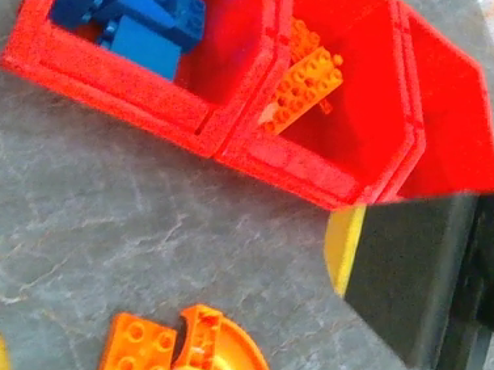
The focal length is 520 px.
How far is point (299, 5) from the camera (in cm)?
41.2
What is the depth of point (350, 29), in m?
0.426
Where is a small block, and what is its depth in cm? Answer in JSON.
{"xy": [135, 361], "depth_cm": 23.6}
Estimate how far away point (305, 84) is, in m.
0.372
